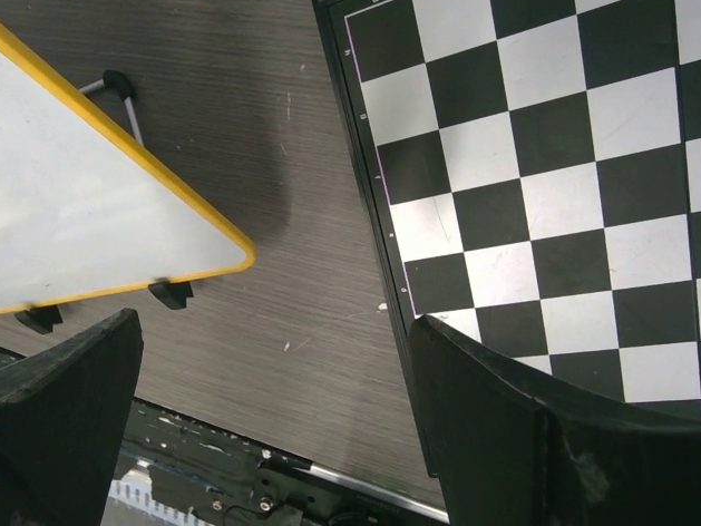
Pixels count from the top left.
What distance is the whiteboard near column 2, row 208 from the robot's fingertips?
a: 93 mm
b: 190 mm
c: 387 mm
b
